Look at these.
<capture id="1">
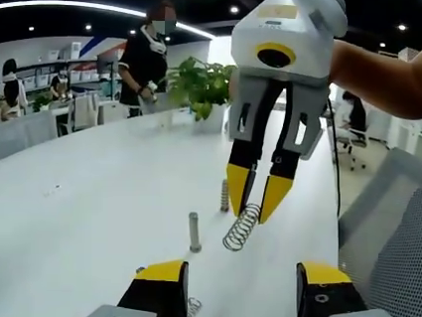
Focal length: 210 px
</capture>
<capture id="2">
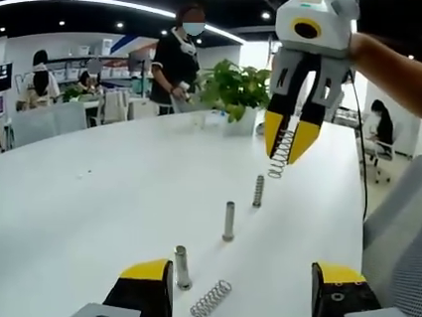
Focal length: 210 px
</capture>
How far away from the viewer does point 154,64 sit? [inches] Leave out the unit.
54.9

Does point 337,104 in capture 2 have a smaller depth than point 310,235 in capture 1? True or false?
true

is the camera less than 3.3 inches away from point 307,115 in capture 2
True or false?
false

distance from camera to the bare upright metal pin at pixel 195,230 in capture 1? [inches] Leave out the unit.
10.0

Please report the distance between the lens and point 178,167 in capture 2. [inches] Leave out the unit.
20.8

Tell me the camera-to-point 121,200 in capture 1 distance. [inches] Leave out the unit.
15.1

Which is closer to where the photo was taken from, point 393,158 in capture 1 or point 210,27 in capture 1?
point 393,158 in capture 1

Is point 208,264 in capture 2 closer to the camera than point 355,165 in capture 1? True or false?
true

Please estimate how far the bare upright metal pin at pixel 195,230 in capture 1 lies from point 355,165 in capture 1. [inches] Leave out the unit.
150.3

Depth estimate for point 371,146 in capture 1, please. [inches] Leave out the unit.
158.5

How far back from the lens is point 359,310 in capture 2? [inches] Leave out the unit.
1.8

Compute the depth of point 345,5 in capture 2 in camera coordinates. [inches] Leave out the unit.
4.9

